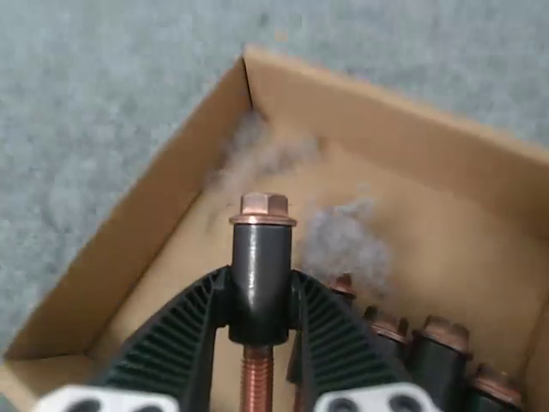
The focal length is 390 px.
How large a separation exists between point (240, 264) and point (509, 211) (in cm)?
14.0

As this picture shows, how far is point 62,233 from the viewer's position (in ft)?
0.727

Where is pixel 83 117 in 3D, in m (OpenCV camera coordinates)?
(-0.135, -0.061, 0.264)

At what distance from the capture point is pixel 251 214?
0.122 m

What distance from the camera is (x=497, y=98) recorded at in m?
0.233

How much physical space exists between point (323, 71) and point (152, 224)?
115 mm

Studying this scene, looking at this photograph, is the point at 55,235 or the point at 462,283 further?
the point at 55,235

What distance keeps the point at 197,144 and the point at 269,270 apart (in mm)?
112

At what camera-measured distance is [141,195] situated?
7.35 inches

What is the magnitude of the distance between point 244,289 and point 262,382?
0.029 m

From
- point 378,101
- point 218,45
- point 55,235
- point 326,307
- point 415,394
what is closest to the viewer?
point 415,394

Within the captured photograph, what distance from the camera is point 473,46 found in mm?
254

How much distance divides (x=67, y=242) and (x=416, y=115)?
0.642 ft

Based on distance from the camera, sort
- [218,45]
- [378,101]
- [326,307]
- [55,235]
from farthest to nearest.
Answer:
1. [218,45]
2. [55,235]
3. [378,101]
4. [326,307]

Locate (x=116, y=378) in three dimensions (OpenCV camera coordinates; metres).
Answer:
(-0.033, 0.034, 0.077)

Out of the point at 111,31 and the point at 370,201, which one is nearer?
the point at 370,201

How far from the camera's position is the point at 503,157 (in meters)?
0.162

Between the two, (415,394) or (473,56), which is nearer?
(415,394)

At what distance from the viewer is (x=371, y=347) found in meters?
0.088

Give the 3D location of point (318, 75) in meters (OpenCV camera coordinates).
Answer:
(0.017, -0.063, 0.186)

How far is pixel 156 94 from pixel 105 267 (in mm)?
135

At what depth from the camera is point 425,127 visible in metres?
0.172

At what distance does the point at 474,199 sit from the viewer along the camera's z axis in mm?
194
